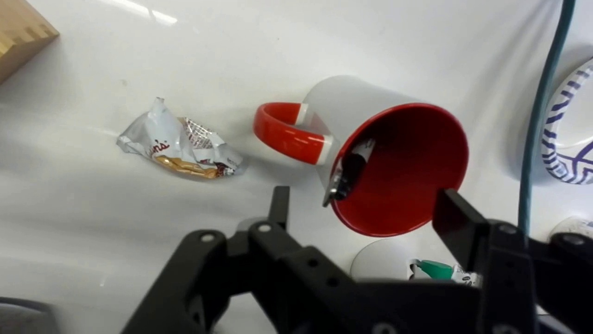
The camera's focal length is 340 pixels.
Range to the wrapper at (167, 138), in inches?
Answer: 9.1 inches.
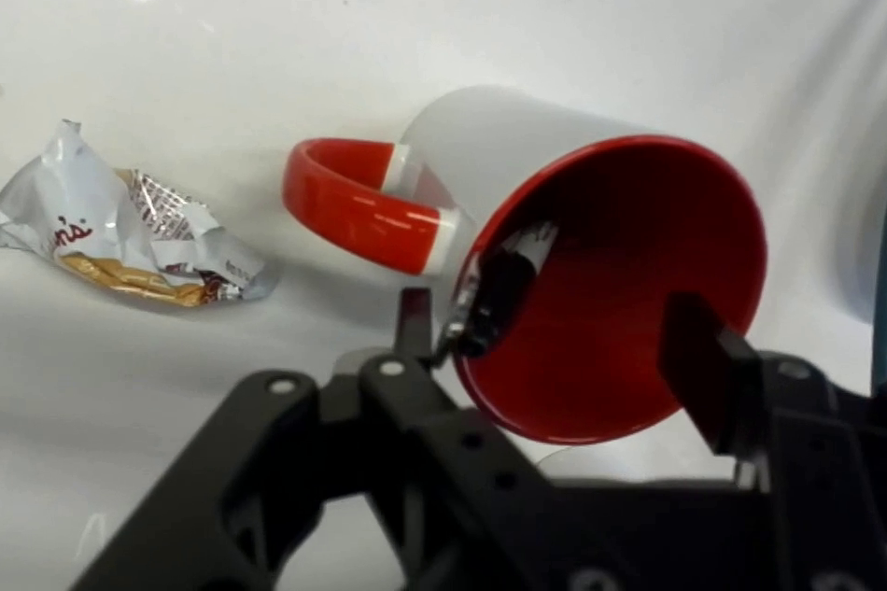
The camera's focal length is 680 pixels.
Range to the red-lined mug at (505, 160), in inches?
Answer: 6.9 inches.
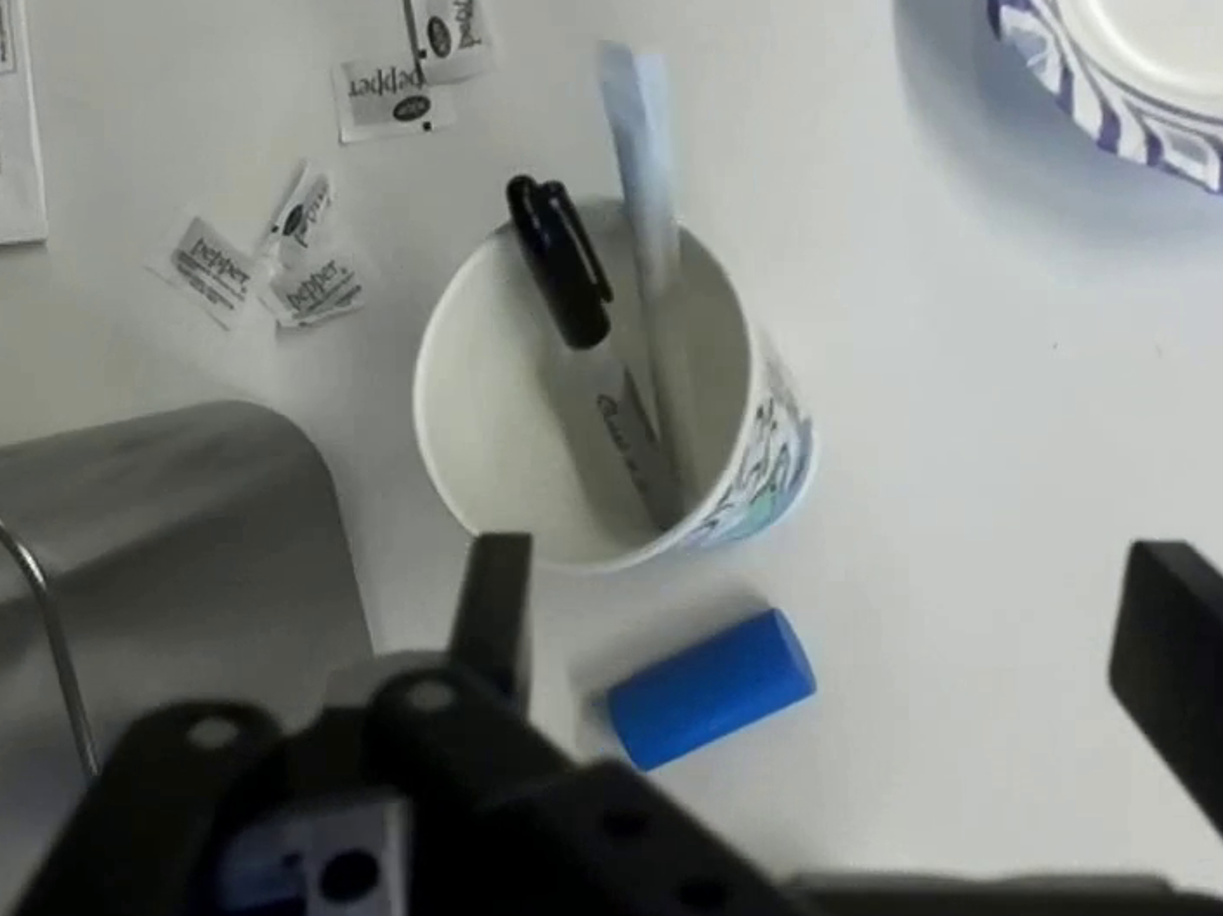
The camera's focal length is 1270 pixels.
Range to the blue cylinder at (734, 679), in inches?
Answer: 15.5 inches.
